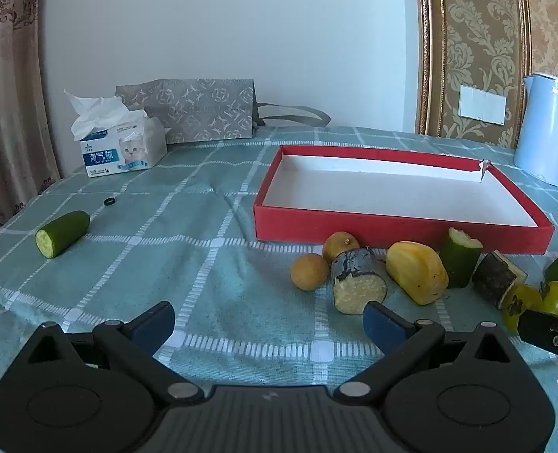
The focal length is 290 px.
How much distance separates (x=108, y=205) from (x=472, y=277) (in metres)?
0.408

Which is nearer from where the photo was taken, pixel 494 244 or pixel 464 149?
pixel 494 244

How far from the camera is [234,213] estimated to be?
0.306 meters

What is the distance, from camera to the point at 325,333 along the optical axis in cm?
16.8

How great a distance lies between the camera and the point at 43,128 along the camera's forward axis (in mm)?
792

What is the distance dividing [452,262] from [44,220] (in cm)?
46.8

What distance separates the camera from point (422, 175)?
38.2 cm

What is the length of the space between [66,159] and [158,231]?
0.995 metres

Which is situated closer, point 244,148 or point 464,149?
point 244,148

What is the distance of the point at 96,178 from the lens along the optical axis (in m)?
0.432

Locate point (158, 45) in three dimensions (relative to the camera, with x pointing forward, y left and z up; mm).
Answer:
(713, 361, 554)

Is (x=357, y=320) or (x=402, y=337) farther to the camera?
(x=357, y=320)

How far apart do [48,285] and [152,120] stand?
1.121 ft

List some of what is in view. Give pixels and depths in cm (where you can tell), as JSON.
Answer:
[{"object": "grey paper bag", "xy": [190, 108], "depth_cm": 51.8}, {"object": "tissue box", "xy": [123, 145], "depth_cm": 41.2}, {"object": "small black ring", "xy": [109, 201]}, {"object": "empty red tray", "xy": [389, 233], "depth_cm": 23.5}]

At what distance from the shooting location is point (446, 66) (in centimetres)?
60.5

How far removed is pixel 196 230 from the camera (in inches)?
10.79

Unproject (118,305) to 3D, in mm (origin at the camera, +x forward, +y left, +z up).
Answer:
(189, 119, -58)

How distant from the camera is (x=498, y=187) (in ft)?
1.064
